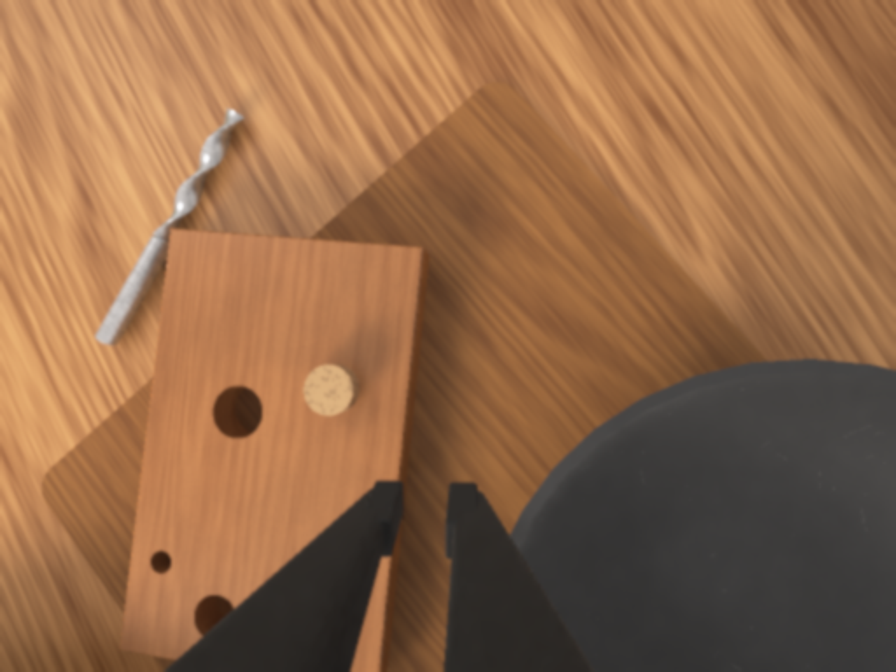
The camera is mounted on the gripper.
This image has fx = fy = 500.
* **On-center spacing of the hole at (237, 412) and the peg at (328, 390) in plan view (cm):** 3 centimetres
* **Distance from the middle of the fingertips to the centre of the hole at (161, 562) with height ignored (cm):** 9 centimetres
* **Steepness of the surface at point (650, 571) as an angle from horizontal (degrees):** 0 deg
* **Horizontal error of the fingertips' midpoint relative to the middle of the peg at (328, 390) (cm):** 4 centimetres
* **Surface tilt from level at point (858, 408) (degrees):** 56 deg
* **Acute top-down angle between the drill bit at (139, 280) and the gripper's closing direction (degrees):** 60 deg
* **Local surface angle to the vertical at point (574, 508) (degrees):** 45 deg
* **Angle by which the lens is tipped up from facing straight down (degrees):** 7 deg
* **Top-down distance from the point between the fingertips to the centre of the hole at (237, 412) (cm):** 7 centimetres
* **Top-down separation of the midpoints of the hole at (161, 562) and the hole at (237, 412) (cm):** 5 centimetres
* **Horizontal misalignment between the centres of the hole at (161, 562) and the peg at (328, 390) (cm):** 8 centimetres
